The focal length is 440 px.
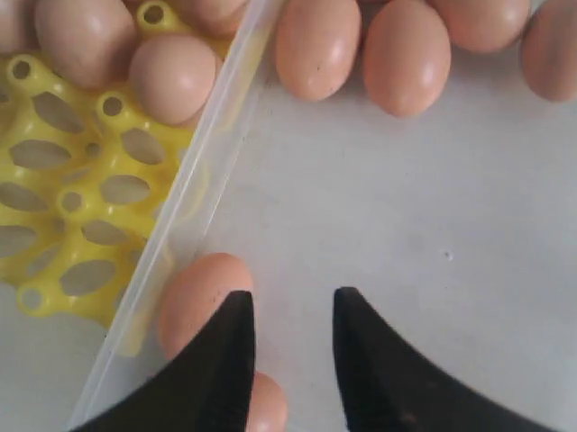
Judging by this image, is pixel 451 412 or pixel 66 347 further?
pixel 66 347

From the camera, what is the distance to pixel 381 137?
0.820 feet

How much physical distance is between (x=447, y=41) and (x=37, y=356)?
26.8 cm

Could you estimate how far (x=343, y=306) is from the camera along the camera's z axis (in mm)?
104

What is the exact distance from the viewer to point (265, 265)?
0.243 m

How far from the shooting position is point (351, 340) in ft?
0.312

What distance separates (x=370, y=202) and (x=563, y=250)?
0.103m

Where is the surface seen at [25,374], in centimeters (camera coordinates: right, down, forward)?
(-14.3, 9.7, 24.6)

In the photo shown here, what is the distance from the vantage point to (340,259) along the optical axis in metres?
0.242

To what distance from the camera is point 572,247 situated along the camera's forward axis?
0.237 metres

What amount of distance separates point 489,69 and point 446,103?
1.12 inches

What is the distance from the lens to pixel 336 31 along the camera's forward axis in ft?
0.696

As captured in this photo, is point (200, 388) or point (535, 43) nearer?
point (200, 388)

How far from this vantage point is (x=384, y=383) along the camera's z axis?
73mm

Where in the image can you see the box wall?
(198, 208)

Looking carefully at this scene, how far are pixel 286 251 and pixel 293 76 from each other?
0.093 metres

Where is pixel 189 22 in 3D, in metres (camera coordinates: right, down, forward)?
(-0.047, -0.085, 0.215)

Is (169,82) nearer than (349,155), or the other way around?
(169,82)
